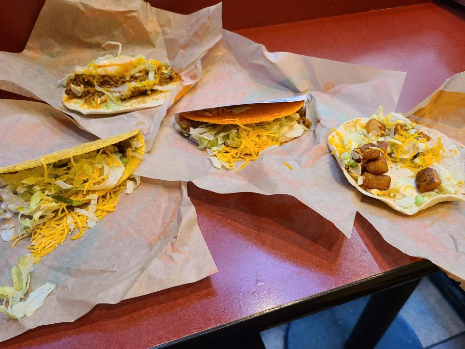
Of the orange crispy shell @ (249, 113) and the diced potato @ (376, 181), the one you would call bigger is the orange crispy shell.
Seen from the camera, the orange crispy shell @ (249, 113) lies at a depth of 46.7cm.
